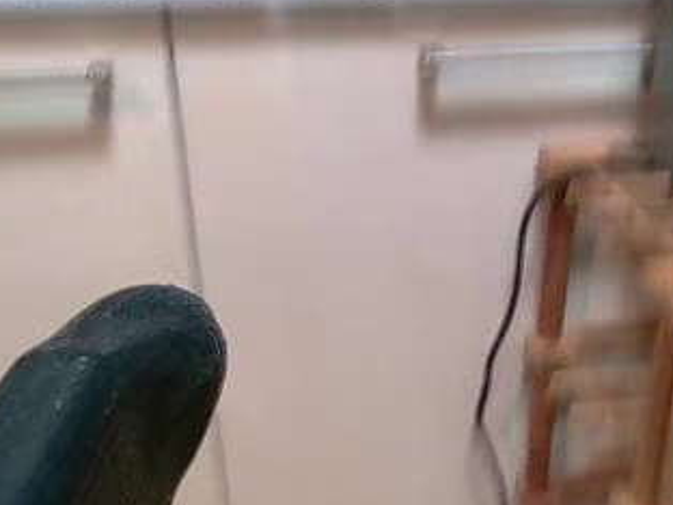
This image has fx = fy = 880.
Query: The surface at (635, 234) — depth, in inches? Return JSON.
Result: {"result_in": 23.5}
Query: Quick sanity check: the surface at (234, 503) more than 80 inches out from the camera? Return JSON.
Result: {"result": false}
Query: Is it the case that the surface at (83, 408) lies farther from the camera than the surface at (615, 499)? Return JSON.
Result: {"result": false}
Query: I'd like the distance from the camera to the surface at (341, 190). (Unit: inches) Return JSON.
Result: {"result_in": 28.8}
Query: For the log: distance between the surface at (615, 499) and the surface at (341, 190), in inches? Return JSON.
Result: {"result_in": 12.7}
Query: Report the point-to-point distance between the surface at (171, 219) and the surface at (234, 503). (Unit: inches) Return JSON.
Result: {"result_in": 12.2}
Query: What's the camera's distance to the surface at (281, 24), in inches? Return JSON.
Result: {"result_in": 26.5}
Query: Find the depth of the surface at (171, 219). (Unit: inches) Return JSON.
Result: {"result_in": 29.0}
